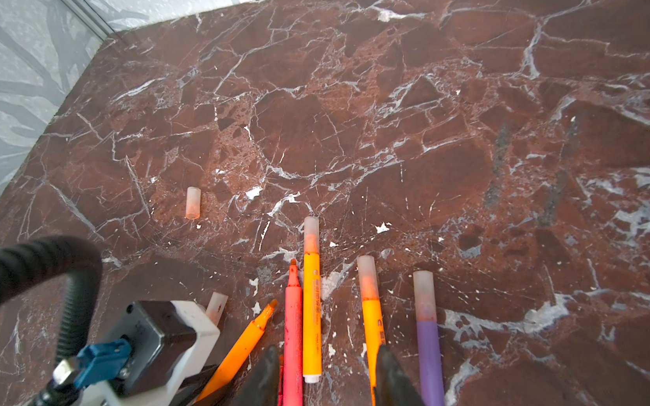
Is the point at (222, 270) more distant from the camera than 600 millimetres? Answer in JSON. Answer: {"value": false}
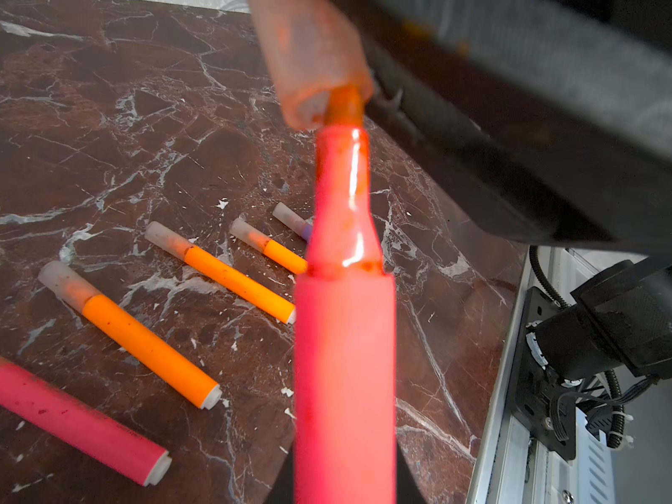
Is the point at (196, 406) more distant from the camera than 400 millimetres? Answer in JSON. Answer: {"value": false}
